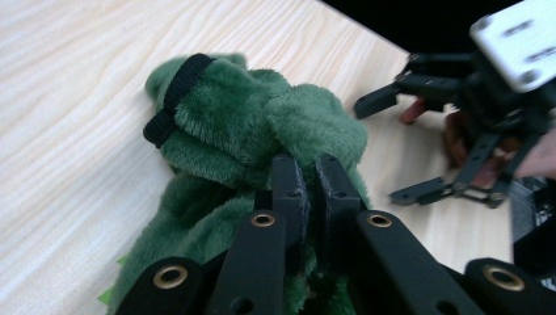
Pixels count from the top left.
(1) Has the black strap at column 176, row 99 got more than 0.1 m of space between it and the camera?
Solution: Yes.
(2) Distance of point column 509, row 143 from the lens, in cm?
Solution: 21.1 cm or so.
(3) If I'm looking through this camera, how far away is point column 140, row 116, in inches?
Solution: I'd estimate 8.3 in.
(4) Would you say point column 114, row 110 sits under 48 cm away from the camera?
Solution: Yes.
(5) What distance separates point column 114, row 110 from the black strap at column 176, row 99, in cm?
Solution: They're about 8.9 cm apart.
